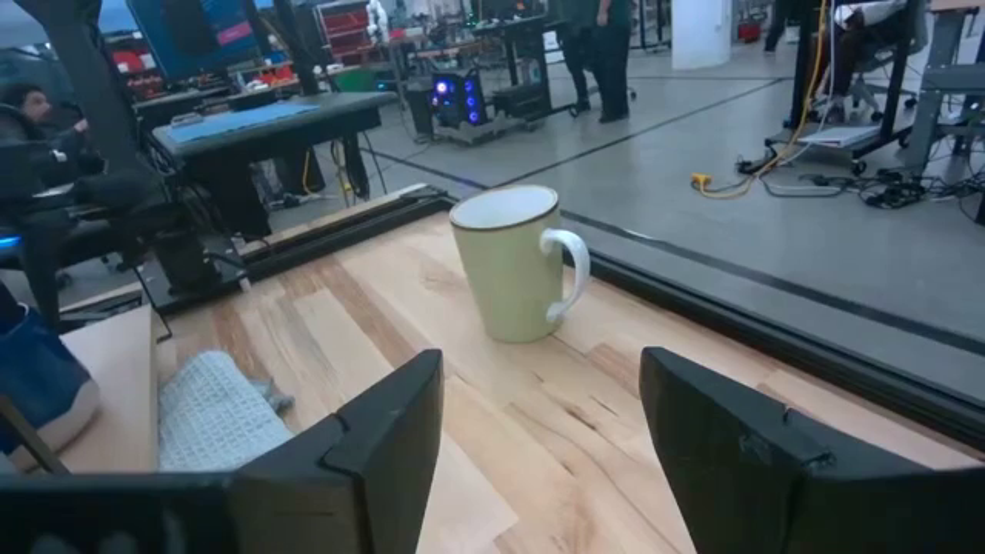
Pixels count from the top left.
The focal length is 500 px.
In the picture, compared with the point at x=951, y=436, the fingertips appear higher.
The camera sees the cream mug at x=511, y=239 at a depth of 15 in.
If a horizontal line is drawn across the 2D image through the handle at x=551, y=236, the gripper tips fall below it.
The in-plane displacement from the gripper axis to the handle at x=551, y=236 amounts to 1 in right and 2 in down.
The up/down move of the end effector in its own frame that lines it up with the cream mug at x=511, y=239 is 2 in down.
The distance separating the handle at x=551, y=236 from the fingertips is 11 in.
